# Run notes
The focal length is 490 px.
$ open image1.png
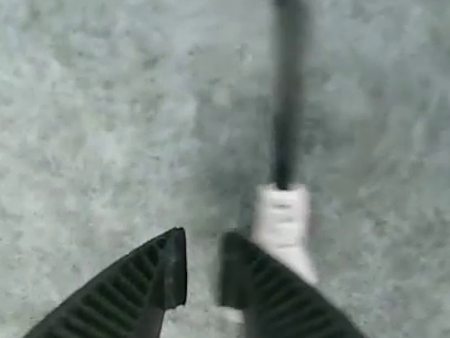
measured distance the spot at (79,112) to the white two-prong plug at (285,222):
6 centimetres
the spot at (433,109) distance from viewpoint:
12 centimetres
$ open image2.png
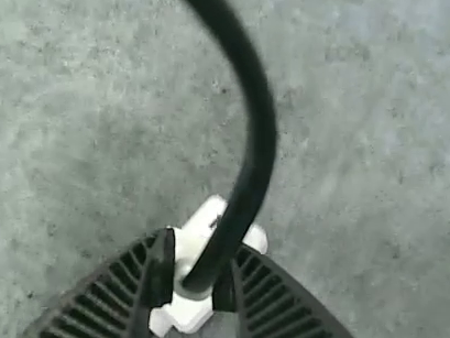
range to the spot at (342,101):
23 centimetres
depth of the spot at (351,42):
24 centimetres
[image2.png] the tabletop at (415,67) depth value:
23 centimetres
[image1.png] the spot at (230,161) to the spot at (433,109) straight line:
5 centimetres
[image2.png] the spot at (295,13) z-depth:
25 centimetres
